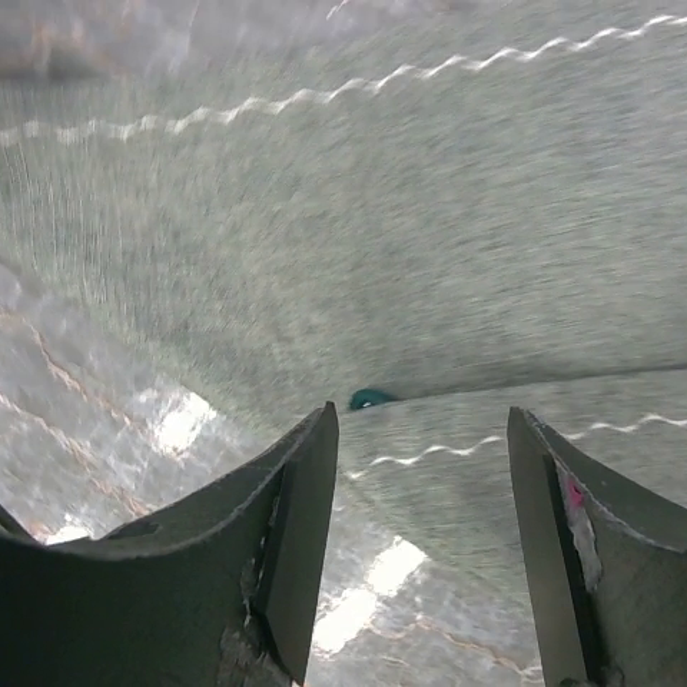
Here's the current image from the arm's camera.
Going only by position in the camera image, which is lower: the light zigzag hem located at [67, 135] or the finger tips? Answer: the finger tips
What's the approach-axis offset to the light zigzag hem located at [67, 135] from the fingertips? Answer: 151 mm
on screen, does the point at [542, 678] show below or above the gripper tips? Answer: below
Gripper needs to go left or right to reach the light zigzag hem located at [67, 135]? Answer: left
